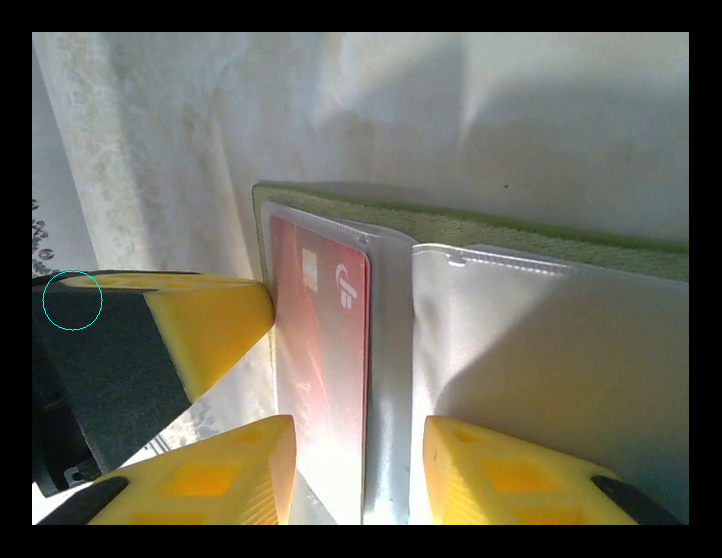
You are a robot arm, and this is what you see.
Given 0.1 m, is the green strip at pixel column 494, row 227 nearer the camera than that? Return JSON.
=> {"value": true}
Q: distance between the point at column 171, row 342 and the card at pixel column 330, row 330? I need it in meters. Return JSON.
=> {"value_m": 0.047}
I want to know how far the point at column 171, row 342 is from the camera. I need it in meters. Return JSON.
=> {"value_m": 0.115}
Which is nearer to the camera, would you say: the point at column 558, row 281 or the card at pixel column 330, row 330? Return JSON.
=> {"value": "point at column 558, row 281"}
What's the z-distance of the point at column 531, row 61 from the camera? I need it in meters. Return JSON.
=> {"value_m": 0.064}
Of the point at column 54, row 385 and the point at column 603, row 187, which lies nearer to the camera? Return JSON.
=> {"value": "point at column 603, row 187"}
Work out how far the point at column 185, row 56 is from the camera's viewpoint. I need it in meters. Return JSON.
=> {"value_m": 0.156}
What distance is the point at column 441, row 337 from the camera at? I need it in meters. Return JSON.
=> {"value_m": 0.088}
